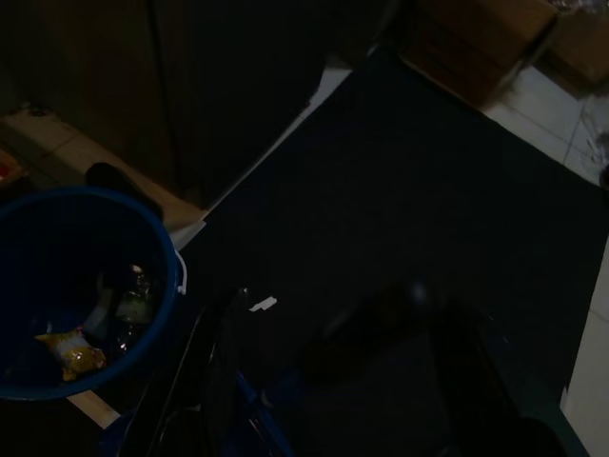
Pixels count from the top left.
Is it the case that pixel column 565, row 343 is closer to the camera than pixel column 483, row 93?
Yes.
is the camera less than 10 in away from pixel column 398, row 445
No.
In this picture, how far from the camera is pixel column 540, row 73? Reply in plain English.
51.1 in or so.
From where this photo was taken, how far away is pixel column 382, row 61? Reply in plain English.
Depth: 45.6 in.
distance camera pixel column 381, row 248
Reply in plain English.
The camera is 34.5 in from pixel column 381, row 248.
Pixel column 565, row 343 is how far from pixel column 334, row 177? Reply in plain English.
25.7 in or so.
